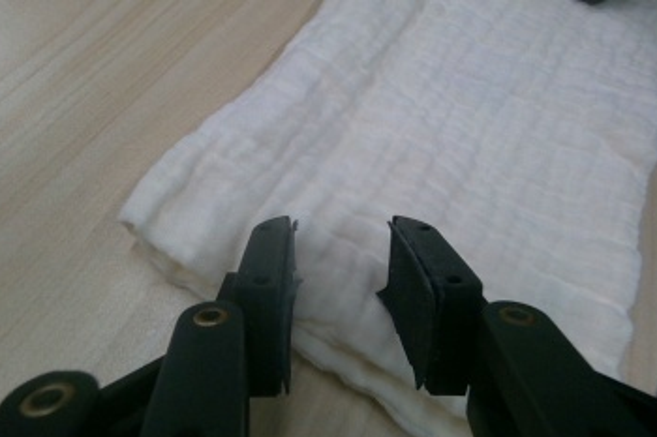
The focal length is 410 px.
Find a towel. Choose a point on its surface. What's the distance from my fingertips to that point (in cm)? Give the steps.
Where the fingertips would meet: at (337, 252), depth ≈ 11.4 cm
Towel: at (466, 115), depth ≈ 15.9 cm
Forward = object depth - fingertip depth = 15.9 - 11.4 = 4.5 cm
Right of the fingertips ≈ 5.5 cm
Down from the fingertips ≈ -5.1 cm
Total distance = √(forward² + right² + down²) = √(4.5² + 5.5² + (-5.1)²) = 8.7 cm
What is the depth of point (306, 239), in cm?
11.1
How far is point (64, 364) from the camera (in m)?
0.100
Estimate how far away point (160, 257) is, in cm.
11.3
